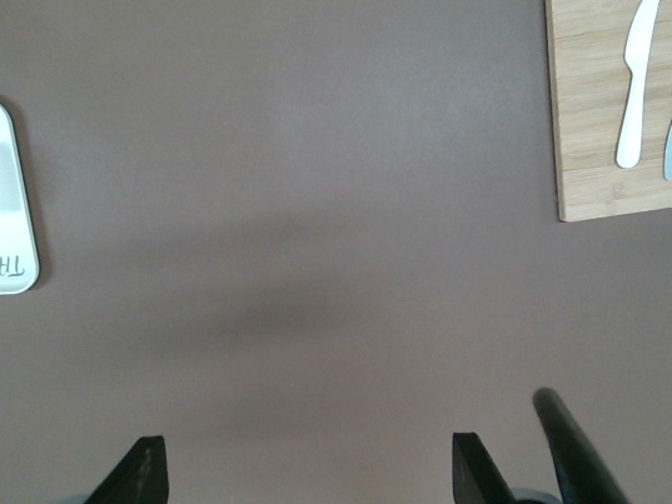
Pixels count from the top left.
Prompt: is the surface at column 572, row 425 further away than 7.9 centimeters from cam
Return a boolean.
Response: True

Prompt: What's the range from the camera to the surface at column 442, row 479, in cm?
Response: About 59.1 centimeters

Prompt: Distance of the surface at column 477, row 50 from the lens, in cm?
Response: About 49.9 centimeters

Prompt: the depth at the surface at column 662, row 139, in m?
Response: About 0.494 meters

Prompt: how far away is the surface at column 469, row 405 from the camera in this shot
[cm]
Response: About 57.1 centimeters

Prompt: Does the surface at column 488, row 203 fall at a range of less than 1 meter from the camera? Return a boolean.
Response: True

